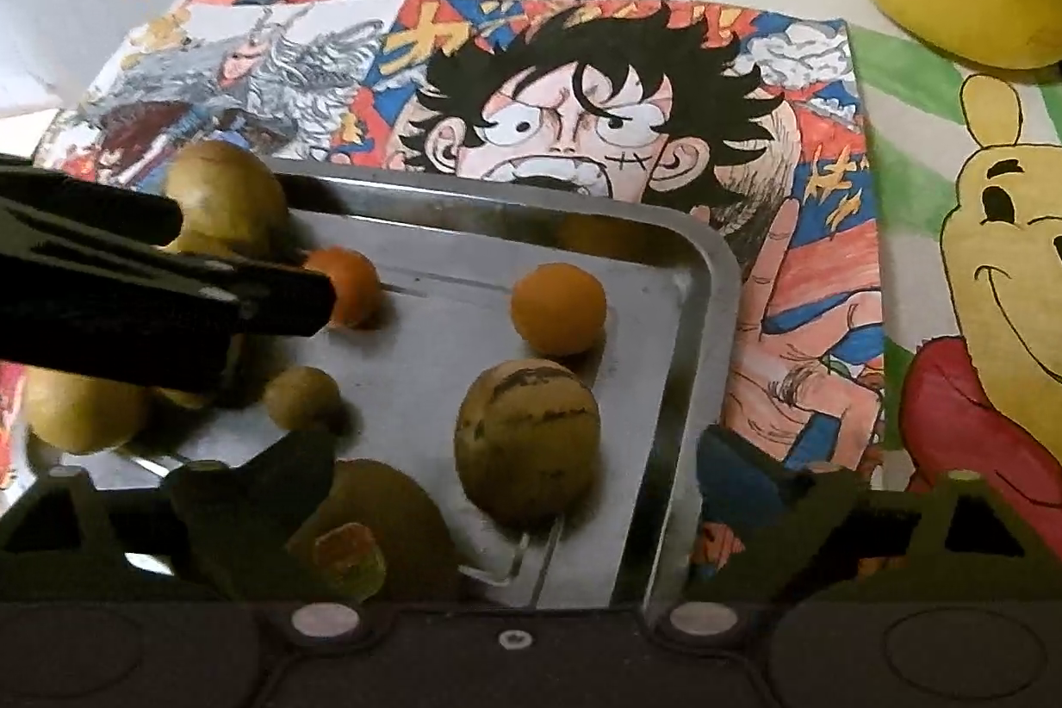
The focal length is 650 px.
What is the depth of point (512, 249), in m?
0.277
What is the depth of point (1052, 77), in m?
0.278
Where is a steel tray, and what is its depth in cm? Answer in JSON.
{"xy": [690, 288], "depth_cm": 24.9}
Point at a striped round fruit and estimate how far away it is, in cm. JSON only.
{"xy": [528, 441], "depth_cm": 18.7}
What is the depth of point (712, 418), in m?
0.207
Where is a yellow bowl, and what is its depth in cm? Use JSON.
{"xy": [965, 5], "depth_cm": 25.0}
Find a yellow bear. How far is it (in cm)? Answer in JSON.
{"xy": [1058, 288], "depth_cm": 21.8}
